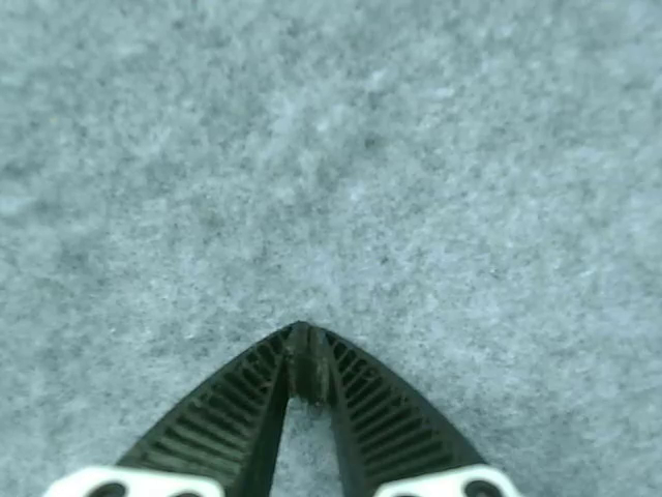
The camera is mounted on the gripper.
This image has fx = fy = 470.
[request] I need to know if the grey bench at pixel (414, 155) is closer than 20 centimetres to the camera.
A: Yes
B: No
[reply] A: Yes
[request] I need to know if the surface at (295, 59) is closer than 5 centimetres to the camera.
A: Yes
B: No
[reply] B: No
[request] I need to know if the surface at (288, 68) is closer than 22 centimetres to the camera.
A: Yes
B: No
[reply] A: Yes
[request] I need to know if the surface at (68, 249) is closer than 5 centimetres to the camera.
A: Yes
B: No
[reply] B: No
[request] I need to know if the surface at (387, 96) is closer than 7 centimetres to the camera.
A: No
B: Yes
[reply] A: No
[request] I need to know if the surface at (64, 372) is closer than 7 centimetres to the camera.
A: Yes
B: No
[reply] B: No
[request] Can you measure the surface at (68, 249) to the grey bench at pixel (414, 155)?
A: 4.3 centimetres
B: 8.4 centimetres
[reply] B: 8.4 centimetres
